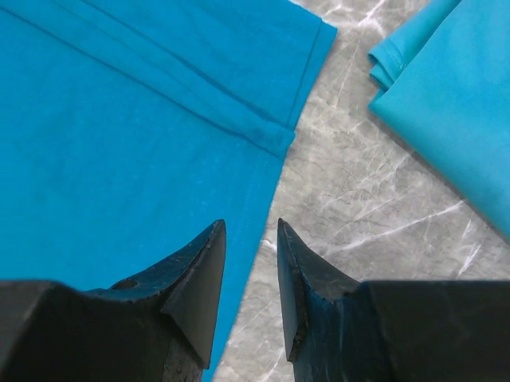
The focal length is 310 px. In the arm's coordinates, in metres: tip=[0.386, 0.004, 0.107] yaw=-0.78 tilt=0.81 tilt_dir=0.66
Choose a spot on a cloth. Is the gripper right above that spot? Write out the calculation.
Cloth: pixel (441, 73)
Going straight down, the gripper lands at: (240, 204)
Offset right in the picture ≈ 0.145 m
Offset up in the picture ≈ 0.097 m
Picture right, in the arm's axes = (cos(yaw), sin(yaw)) = (cos(-0.78), sin(-0.78)) = (0.711, -0.703)
Picture up, in the arm's axes = (-sin(yaw), cos(yaw)) = (0.703, 0.711)
Move = offset right × picture right + offset up × picture up = 0.145 × (0.711, -0.703) + 0.097 × (0.703, 0.711) = (0.171, -0.033) m
Target = tip + move = (0.386, 0.004) + (0.171, -0.033) = (0.557, -0.029) m
Distance to move = √(0.171² + (-0.033)²) = 0.174 m
Lined up (within 0.02 m)? 0.174 ≥ 0.02, so no
